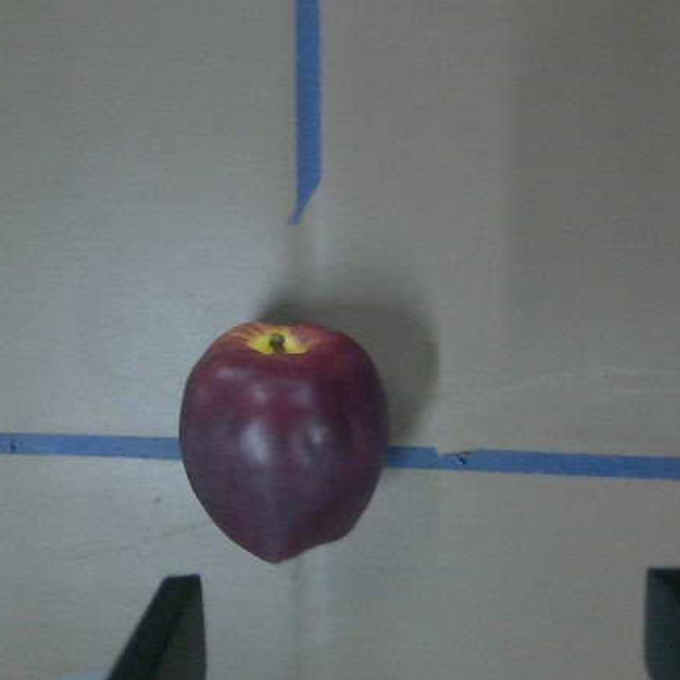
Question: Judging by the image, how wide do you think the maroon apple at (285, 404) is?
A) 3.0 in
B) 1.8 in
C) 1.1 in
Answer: A

